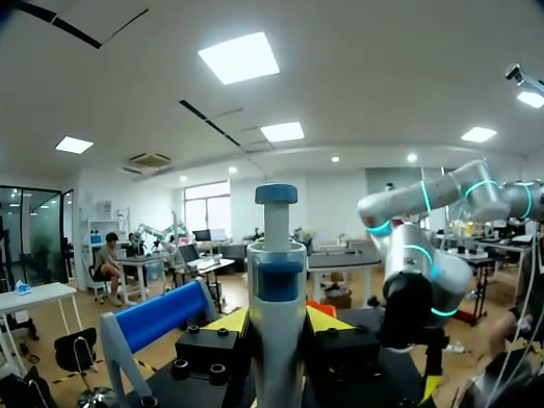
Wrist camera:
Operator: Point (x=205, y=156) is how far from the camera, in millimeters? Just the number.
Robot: 4330
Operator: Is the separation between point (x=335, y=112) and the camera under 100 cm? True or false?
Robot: false
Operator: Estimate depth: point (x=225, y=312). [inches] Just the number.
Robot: 105.8
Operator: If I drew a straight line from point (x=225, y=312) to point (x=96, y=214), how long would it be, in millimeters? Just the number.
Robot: 3446
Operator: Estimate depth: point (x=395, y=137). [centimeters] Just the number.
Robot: 356.1
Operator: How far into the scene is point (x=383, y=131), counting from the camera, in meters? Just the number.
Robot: 3.364
